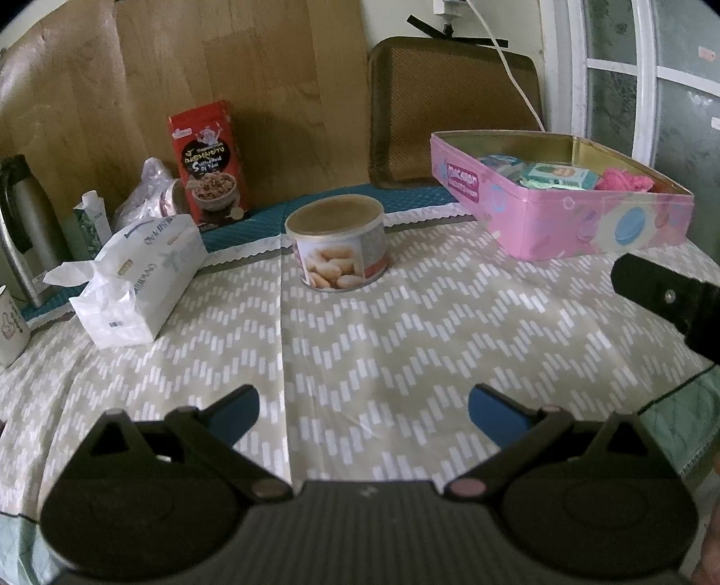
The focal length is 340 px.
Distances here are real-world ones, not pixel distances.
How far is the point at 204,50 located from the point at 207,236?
0.300 metres

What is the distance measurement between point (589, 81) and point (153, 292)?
0.776 metres

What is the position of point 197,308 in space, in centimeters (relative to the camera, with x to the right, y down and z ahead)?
(-14.7, -0.1, 26.2)

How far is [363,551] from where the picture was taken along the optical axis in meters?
0.042

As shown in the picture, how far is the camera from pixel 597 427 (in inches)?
2.94

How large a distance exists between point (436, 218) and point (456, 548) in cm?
33.8

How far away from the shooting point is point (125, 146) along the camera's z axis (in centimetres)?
39.4

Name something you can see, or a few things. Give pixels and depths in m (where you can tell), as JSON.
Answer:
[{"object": "steel kettle", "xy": [23, 230]}, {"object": "round snack can", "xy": [340, 245], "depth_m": 0.237}, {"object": "tabletop", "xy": [405, 342], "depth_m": 0.210}, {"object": "mug", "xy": [11, 326]}, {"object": "red box", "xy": [209, 162], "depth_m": 0.375}, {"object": "crumpled plastic bag", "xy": [146, 191], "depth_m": 0.410}]

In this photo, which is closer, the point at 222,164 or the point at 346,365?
the point at 346,365

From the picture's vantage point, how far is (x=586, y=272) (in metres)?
0.247

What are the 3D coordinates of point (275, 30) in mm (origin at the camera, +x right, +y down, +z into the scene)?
(-140, -419, 359)

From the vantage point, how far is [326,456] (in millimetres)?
155

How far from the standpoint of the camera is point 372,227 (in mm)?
241

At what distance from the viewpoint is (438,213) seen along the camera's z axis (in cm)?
35.7

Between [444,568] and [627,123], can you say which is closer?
[444,568]

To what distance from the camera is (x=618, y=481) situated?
48mm

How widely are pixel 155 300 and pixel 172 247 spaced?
0.220 feet

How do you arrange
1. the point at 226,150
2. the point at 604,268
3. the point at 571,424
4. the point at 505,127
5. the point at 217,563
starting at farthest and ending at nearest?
the point at 505,127
the point at 226,150
the point at 604,268
the point at 571,424
the point at 217,563
